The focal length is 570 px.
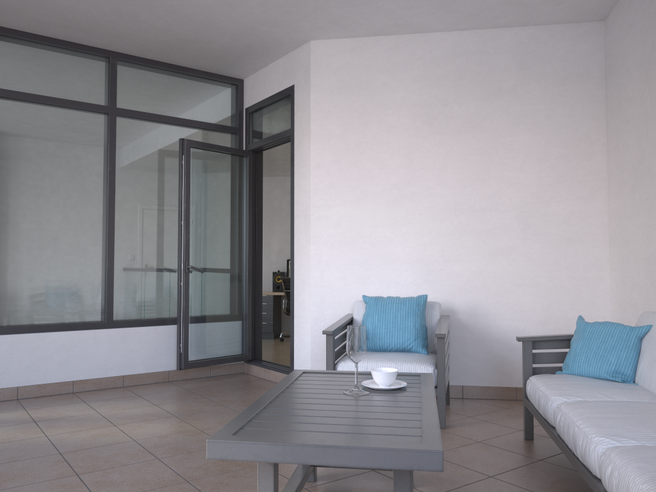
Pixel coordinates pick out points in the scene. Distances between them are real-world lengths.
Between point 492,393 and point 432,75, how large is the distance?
255 centimetres

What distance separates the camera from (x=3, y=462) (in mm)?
2934

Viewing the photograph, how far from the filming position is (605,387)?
9.12 feet

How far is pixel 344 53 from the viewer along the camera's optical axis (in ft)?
15.3

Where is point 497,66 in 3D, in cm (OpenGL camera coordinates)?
(133, 141, -447)

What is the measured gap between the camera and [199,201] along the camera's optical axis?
5098mm

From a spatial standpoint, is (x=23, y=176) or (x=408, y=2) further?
(x=23, y=176)

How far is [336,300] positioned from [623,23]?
2885mm

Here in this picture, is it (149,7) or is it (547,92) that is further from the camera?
(547,92)

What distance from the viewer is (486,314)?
440 centimetres

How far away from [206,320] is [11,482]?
252 cm

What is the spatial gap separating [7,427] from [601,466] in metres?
3.42

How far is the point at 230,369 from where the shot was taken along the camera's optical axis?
214 inches

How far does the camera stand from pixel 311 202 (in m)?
4.66

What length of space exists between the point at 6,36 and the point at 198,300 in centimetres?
262

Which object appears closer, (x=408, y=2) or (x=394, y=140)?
(x=408, y=2)

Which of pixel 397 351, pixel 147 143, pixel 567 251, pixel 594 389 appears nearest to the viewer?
pixel 594 389

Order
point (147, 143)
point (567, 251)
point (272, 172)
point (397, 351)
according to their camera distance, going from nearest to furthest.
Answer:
point (397, 351) < point (567, 251) < point (147, 143) < point (272, 172)

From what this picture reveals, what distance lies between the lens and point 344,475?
2746 mm

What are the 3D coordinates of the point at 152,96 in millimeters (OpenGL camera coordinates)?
(-1594, 1356, -5150)

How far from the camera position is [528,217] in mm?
4381

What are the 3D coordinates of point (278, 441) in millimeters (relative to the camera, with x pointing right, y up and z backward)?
(-150, -590, -1712)

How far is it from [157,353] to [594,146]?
3.99m
